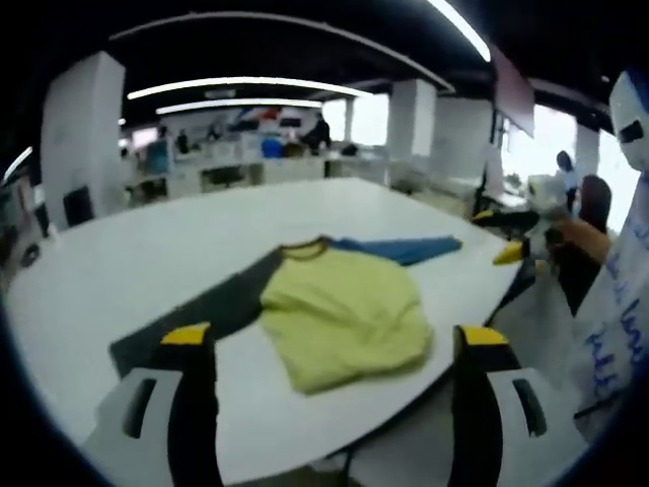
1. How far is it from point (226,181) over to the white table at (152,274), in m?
3.103 meters
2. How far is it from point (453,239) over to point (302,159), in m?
2.272 meters
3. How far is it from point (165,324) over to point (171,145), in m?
2.250 meters
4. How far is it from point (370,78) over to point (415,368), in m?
5.778 meters
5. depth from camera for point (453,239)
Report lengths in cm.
66.6 centimeters
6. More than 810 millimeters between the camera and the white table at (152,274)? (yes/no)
no
